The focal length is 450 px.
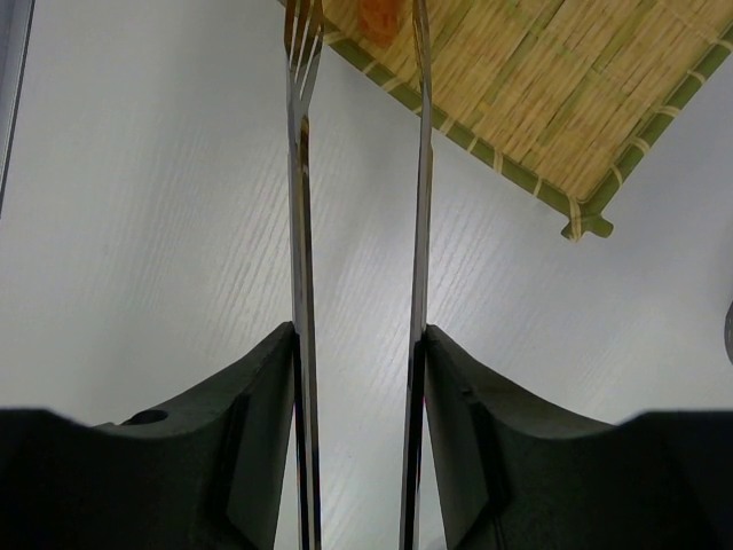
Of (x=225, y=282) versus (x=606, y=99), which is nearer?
(x=606, y=99)

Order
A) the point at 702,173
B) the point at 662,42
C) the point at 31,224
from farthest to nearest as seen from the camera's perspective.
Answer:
the point at 31,224
the point at 702,173
the point at 662,42

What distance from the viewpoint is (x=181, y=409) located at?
7.9 cm

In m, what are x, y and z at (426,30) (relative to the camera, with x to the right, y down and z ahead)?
(0.028, -0.118, 0.211)

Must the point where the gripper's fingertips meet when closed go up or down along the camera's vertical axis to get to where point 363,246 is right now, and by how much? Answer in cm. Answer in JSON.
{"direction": "up", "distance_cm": 3.7}

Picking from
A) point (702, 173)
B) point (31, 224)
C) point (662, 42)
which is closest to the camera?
point (662, 42)

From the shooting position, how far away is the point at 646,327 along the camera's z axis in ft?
0.847

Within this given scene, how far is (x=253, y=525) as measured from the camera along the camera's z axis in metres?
0.090

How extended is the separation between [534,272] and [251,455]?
204mm

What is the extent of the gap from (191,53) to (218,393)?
7.86 inches

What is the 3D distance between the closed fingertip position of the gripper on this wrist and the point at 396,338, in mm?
121

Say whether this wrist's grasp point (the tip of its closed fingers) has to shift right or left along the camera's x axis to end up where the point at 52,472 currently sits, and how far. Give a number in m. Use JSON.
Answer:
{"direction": "left", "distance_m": 0.025}

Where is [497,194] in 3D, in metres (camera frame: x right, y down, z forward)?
(0.069, -0.045, 0.238)

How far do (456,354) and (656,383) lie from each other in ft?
0.728

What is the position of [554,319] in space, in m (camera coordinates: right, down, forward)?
(0.109, 0.023, 0.259)

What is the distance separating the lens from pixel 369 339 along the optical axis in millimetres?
268

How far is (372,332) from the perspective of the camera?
0.267 meters

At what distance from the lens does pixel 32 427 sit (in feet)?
0.117

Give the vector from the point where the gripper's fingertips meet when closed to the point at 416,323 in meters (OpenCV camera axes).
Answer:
(0.030, 0.007, 0.111)

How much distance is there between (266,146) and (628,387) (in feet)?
0.839

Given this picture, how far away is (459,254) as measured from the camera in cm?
24.9

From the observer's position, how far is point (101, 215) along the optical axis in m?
0.252

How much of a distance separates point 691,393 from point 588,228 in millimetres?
143

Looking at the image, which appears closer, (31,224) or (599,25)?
(599,25)

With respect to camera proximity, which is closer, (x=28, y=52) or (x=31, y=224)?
(x=28, y=52)

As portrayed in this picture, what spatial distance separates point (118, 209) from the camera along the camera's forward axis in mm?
250

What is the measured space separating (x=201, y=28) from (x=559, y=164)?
190 millimetres
